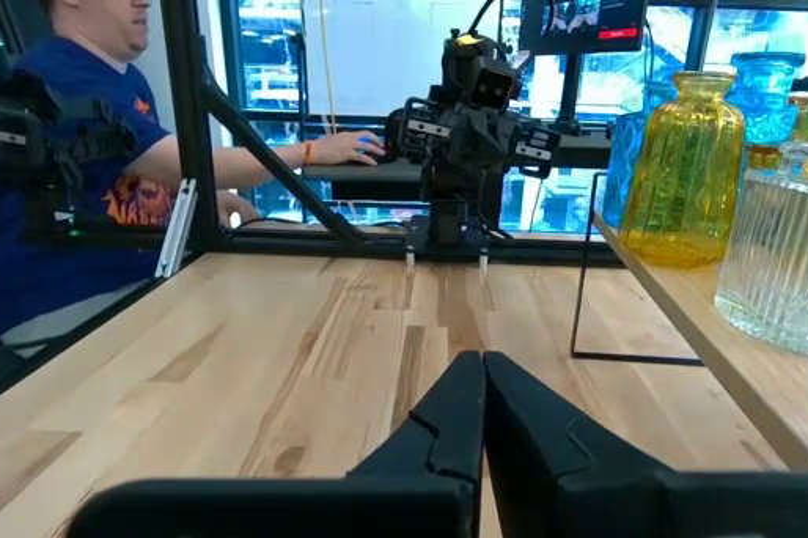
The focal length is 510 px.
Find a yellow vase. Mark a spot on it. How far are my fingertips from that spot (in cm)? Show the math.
Where the fingertips would meet: pixel (486, 370), depth ~ 10.9 cm
Yellow vase: pixel (684, 191), depth ~ 29.7 cm
Ahead = object depth - fingertip depth = 29.7 - 10.9 = 18.8 cm
Right of the fingertips ~ 13.4 cm
Down from the fingertips ~ -7.2 cm
Distance = sqrt(ahead**2 + right**2 + down**2) = sqrt(18.8**2 + 13.4**2 + (-7.2)**2) = 24.2 cm
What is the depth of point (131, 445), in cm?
35.9
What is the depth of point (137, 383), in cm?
43.2
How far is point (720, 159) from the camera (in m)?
0.289
